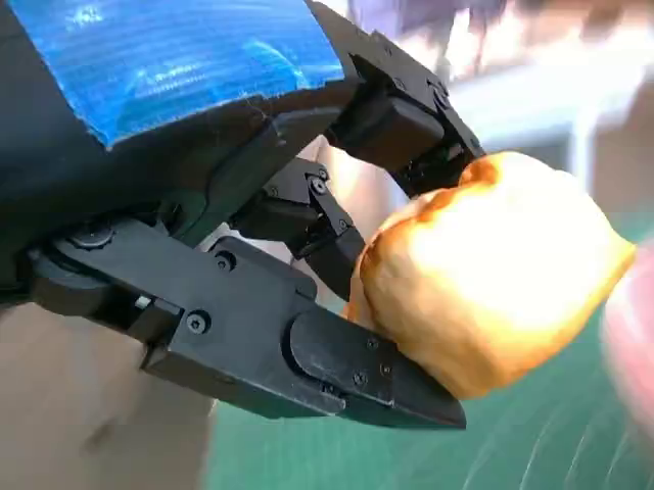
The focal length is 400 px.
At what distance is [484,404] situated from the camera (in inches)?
11.08

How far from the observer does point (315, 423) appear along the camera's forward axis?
0.30m

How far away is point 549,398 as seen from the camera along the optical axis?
27.1 centimetres

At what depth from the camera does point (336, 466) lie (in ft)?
0.86

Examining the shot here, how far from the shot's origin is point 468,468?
9.55 inches

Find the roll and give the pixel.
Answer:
(492, 271)

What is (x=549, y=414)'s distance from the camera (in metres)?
0.26

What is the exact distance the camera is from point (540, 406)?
0.27 metres

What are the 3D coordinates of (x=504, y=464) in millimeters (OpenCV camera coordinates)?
(108, 131, 240)

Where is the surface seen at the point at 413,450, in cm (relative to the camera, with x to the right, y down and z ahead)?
(5.8, 13.4, 26.2)

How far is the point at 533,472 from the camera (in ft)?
0.76
